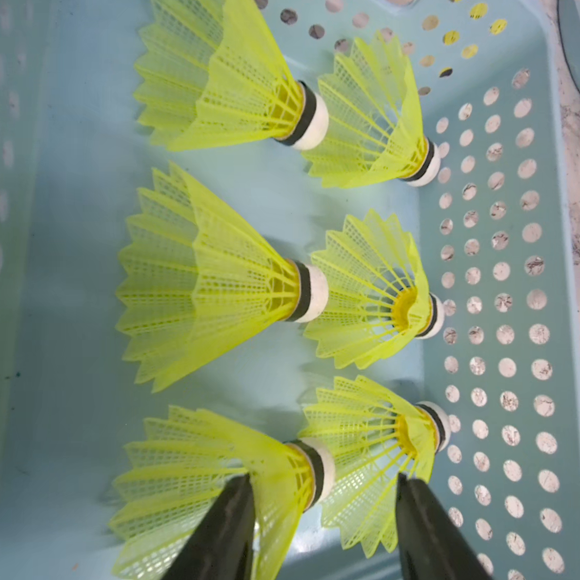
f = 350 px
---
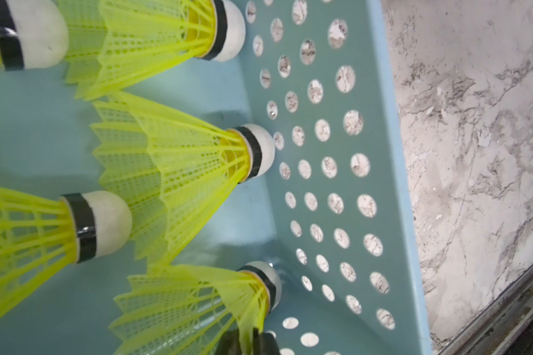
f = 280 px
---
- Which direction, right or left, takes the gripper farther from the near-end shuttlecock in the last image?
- Right.
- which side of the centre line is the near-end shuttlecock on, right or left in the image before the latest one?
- Right.
